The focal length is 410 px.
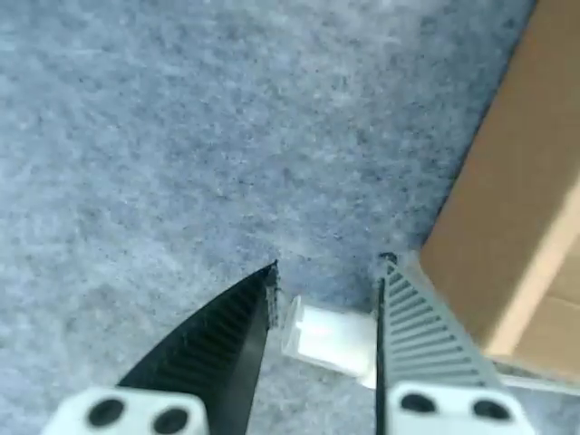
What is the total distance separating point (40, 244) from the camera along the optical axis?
0.394 feet

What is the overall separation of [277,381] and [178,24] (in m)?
0.11

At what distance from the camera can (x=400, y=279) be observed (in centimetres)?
11.6

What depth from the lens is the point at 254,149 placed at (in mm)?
109

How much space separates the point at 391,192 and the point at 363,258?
21mm

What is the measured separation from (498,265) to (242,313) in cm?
6.3

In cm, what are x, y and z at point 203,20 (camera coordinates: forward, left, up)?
(9.8, 2.1, 4.7)

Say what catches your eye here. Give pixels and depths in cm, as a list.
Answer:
- box wall [507,207]: 8.2 cm

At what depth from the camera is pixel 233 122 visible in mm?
107

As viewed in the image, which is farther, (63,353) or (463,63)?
(63,353)

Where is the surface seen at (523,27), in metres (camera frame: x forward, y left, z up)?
(0.097, -0.055, 0.045)

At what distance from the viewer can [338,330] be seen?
4.81 inches

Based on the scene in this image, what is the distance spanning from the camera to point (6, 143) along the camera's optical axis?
0.11 meters

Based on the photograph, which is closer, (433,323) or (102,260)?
(433,323)

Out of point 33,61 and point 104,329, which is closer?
point 33,61

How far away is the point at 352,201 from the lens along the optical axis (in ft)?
0.37

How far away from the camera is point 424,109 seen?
10.5 cm

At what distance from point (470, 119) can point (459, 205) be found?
23mm
